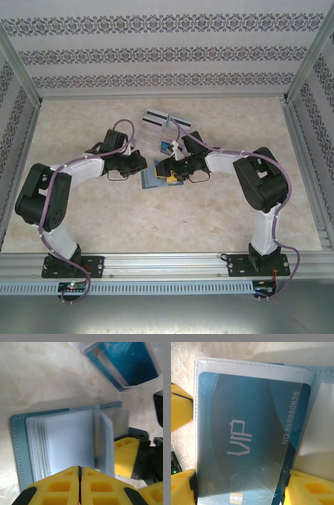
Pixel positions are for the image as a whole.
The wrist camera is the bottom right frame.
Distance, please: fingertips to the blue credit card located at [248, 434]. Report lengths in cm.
It measures 3.8 cm.
